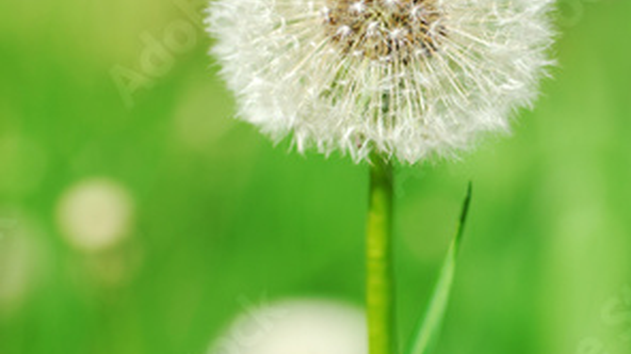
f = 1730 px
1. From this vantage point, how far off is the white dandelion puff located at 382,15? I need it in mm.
Depth: 231 millimetres.
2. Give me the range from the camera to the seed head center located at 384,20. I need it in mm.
Its depth is about 230 millimetres.
